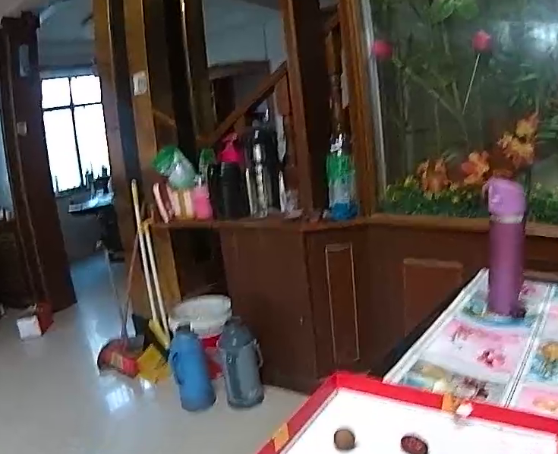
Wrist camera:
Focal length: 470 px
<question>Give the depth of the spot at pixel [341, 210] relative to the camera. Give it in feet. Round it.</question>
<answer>Close to 6 ft.</answer>
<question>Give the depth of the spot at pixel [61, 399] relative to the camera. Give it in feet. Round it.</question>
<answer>Close to 6 ft.</answer>
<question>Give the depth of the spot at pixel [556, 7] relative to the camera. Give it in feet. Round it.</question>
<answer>Close to 4 ft.</answer>
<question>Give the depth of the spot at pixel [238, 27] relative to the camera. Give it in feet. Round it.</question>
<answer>Close to 16 ft.</answer>
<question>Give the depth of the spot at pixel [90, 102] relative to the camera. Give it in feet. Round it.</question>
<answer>Close to 17 ft.</answer>
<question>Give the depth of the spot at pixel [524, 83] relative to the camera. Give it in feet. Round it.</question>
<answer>Close to 4 ft.</answer>
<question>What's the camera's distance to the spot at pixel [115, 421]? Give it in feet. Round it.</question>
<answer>6 ft, roughly.</answer>
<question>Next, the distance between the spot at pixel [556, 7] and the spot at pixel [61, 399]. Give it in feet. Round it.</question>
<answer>About 8 ft.</answer>
